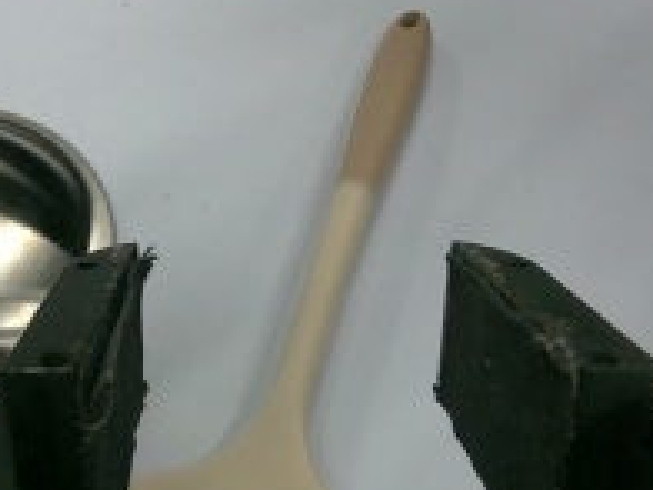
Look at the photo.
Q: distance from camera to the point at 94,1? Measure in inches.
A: 13.6
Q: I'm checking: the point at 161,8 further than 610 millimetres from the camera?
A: no
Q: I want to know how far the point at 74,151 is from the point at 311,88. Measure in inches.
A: 4.3
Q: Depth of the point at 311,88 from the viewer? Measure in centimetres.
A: 32.9
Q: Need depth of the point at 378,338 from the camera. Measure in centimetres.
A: 26.2
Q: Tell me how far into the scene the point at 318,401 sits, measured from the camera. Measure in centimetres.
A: 24.5
